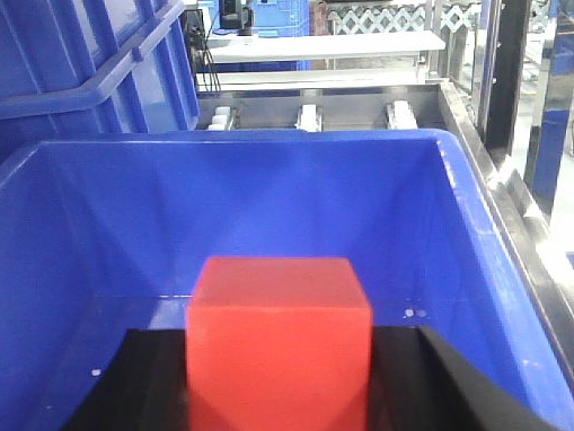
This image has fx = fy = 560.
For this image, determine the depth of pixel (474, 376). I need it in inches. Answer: 3.6 in or so.
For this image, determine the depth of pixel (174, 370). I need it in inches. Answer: 3.9 in or so.
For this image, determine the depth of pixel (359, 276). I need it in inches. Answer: 20.8 in or so.
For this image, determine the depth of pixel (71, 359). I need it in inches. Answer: 19.5 in or so.
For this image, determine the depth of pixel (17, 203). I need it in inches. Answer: 17.3 in or so.
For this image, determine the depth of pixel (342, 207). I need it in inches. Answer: 19.4 in or so.
